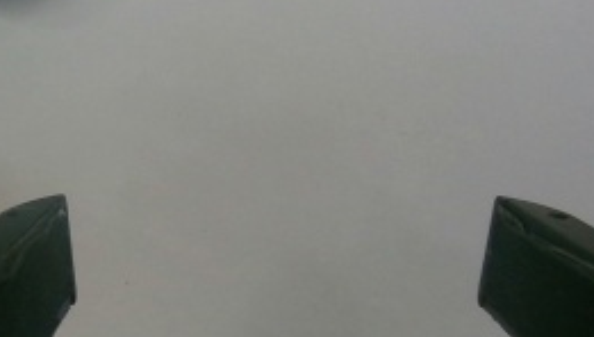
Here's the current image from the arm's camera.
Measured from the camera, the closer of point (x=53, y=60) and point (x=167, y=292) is point (x=167, y=292).
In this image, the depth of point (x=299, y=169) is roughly 7.6 inches.
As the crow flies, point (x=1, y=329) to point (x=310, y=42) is 7.8 inches.
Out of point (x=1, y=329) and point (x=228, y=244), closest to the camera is point (x=1, y=329).
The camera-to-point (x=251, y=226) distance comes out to 7.0 inches.
